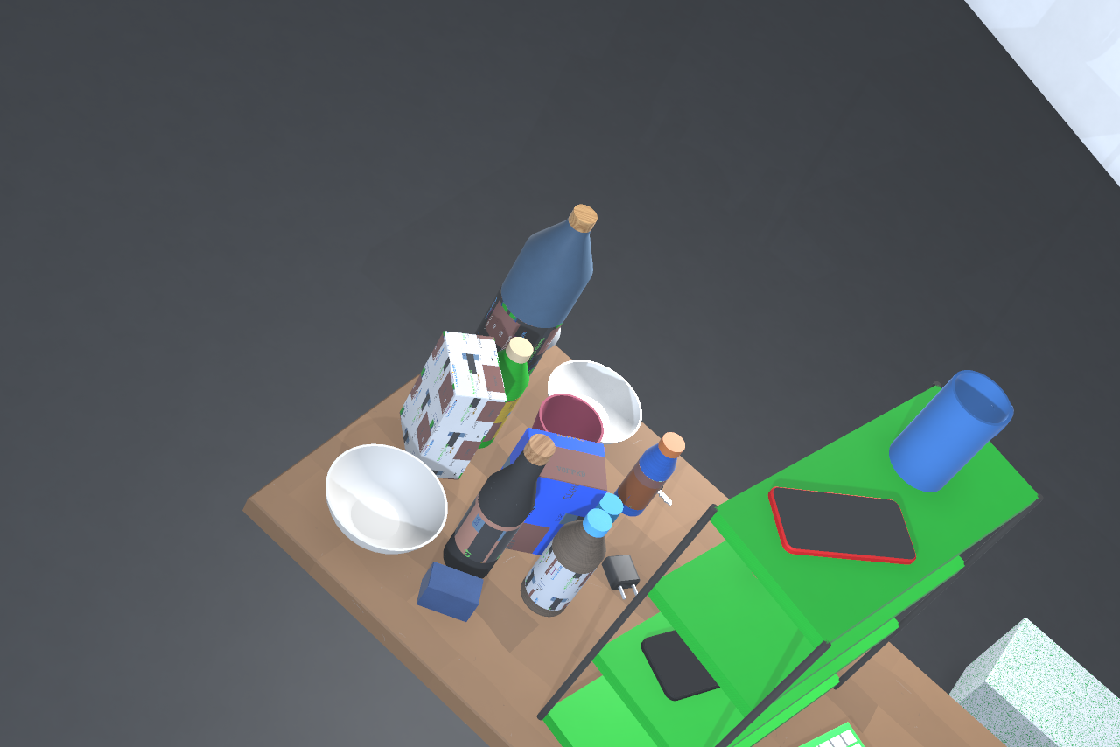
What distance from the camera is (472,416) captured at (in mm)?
1831

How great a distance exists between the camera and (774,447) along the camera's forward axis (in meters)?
3.348

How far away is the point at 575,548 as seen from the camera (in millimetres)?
1772

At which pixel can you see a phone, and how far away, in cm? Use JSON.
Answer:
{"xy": [841, 526], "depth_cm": 151.4}

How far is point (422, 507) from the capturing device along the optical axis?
6.099ft

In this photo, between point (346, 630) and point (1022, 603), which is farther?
point (1022, 603)

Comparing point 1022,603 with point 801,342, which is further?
point 801,342

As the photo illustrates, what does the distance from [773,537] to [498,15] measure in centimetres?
266.6

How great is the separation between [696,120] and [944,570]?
2.384m

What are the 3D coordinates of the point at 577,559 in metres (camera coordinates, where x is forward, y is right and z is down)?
(1.774, 0.019, 0.207)

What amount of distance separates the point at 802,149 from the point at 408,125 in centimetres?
110.7

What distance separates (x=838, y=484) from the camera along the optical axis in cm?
156.1

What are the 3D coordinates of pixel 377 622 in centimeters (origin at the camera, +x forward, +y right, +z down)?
(176.5, -20.2, 27.5)

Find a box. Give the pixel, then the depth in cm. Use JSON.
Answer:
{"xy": [453, 403], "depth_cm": 180.4}

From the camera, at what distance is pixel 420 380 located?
74.91 inches

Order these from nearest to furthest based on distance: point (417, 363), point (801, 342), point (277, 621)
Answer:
point (277, 621) < point (417, 363) < point (801, 342)

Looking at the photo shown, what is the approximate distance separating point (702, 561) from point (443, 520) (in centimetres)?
34.7

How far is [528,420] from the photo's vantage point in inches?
80.27

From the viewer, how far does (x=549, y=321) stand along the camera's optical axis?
1.919 m
